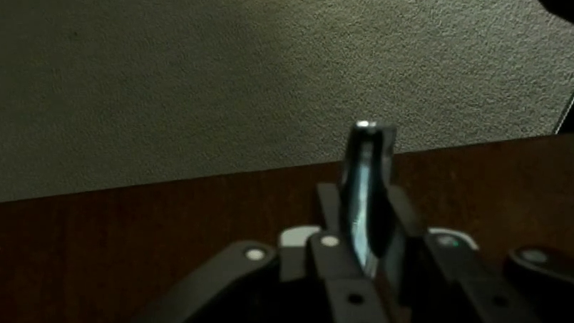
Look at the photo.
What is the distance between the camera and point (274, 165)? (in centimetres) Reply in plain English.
The estimated depth of point (274, 165) from the camera is 113.0 centimetres.

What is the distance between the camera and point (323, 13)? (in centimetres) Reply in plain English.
The estimated depth of point (323, 13) from the camera is 124.3 centimetres.

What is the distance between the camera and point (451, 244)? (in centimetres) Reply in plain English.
The estimated depth of point (451, 244) from the camera is 12.9 centimetres.

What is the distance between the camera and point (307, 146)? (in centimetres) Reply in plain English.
The estimated depth of point (307, 146) from the camera is 114.3 centimetres.

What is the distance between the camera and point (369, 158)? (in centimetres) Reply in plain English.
The estimated depth of point (369, 158) from the camera is 16.3 centimetres.

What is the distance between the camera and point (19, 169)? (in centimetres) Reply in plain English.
The estimated depth of point (19, 169) from the camera is 111.0 centimetres.

